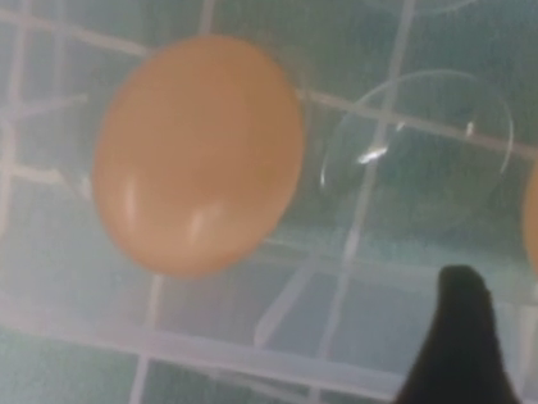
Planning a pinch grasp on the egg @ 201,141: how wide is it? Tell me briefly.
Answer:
Best guess: 0.043m.
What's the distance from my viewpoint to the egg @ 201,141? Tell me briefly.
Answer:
0.160m, roughly.
